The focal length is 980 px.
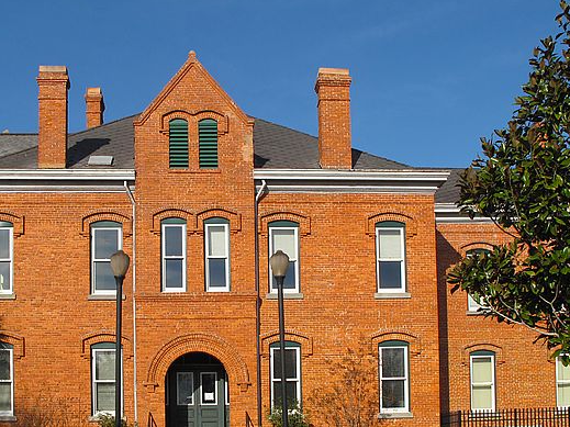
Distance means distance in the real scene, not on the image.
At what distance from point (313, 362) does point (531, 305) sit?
45.9 feet

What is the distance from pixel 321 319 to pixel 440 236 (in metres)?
6.50

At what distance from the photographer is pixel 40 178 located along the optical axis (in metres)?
27.2

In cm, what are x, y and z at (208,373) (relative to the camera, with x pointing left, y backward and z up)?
(222, -2819, -463)

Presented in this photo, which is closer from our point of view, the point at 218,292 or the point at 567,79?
the point at 567,79

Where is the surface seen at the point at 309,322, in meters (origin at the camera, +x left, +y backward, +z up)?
(-0.68, -27.40, -3.05)

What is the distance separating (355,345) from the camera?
27.6 m

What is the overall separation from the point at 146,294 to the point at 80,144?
6.01 metres

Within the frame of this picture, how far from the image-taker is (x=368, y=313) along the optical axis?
27723 millimetres

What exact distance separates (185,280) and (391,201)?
20.8 ft

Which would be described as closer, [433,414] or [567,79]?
[567,79]

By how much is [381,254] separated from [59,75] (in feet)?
35.3

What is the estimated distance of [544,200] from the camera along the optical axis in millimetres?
13101

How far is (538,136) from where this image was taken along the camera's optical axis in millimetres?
13779

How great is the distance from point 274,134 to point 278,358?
7.81 meters

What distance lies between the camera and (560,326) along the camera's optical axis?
44.2ft

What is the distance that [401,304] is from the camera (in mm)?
27942

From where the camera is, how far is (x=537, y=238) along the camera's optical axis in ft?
44.9

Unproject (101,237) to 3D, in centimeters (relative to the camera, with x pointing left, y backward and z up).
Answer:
(518, -2759, -68)

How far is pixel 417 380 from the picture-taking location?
91.0 feet

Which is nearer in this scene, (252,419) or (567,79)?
(567,79)
